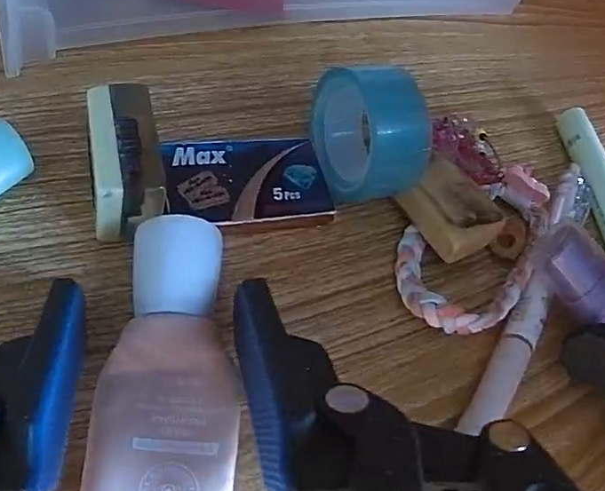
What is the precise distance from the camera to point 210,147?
0.151 metres

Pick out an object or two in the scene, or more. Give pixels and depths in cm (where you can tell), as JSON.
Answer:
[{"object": "pink tube", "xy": [162, 437], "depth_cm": 10.1}, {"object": "blue tape roll", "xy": [370, 131], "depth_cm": 13.8}, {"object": "clear bin", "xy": [250, 1]}]

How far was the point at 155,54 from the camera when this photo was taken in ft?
0.566

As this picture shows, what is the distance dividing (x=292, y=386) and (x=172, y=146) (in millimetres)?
85

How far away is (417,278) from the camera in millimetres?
158

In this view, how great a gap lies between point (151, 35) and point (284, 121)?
5.5 centimetres

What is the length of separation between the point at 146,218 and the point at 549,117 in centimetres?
18.8

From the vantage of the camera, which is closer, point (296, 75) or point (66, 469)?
point (66, 469)

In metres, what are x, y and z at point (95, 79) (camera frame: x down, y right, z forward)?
(-0.053, -0.065, 0.160)

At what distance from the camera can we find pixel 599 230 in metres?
0.202

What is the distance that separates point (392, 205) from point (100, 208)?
0.091 m

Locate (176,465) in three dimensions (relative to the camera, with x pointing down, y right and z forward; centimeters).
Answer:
(4.4, -2.2, 10.0)

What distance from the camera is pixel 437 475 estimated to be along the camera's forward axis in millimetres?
78

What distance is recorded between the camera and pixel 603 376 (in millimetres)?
144

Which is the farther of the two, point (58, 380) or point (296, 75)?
point (296, 75)

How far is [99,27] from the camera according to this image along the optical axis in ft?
0.513

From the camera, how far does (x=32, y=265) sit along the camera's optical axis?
0.413 ft

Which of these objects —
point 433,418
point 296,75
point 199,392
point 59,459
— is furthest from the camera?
point 296,75
